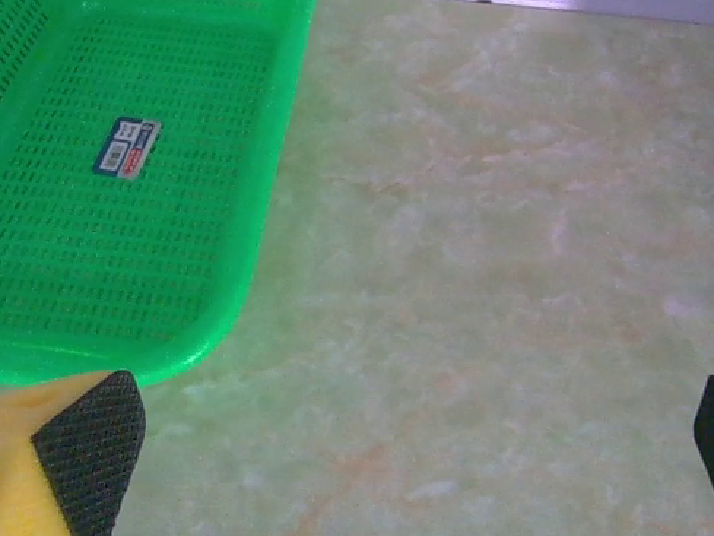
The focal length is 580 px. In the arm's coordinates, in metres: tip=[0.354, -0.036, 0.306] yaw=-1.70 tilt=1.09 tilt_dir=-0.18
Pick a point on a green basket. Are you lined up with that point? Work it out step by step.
Green basket: pixel (283, 116)
Where the gripper would land if lowered vertically: (369, 503)
Gap right in the image ≈ -0.068 m
Gap up in the image ≈ 0.209 m
Image right, in the arm's axes = (cos(yaw), sin(yaw)) = (cos(-1.70), sin(-1.70)) = (-0.129, -0.992)
Image up, in the arm's axes = (-sin(yaw), cos(yaw)) = (0.992, -0.129)
Move = gap right × image right + gap up × image up = -0.068 × (-0.129, -0.992) + 0.209 × (0.992, -0.129) = (0.216, 0.040) m
Goal = tip + move = (0.354, -0.036) + (0.216, 0.040) = (0.570, 0.004) m
Distance to move = √(0.216² + 0.040²) = 0.220 m
Lined up (within 0.02 m)? 0.220 ≥ 0.02, so no
